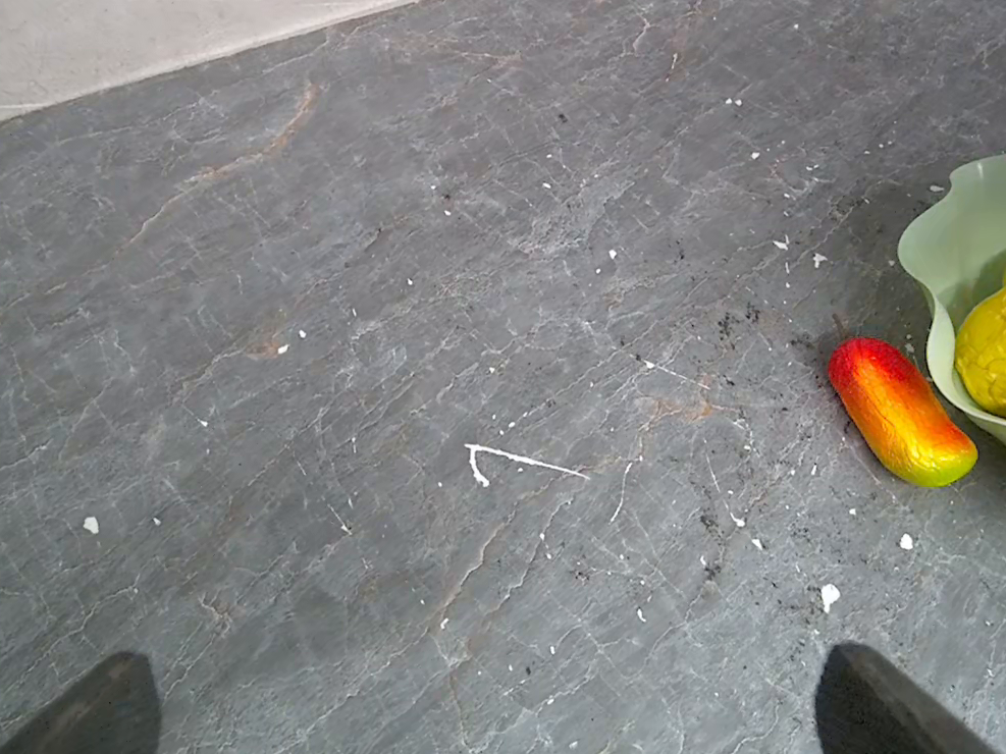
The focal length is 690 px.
- Is the mango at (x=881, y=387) less broad than 100 mm? Reply YES or NO.
= YES
- Would moving the mango left or right bring it to the horizontal centre of the image?
= left
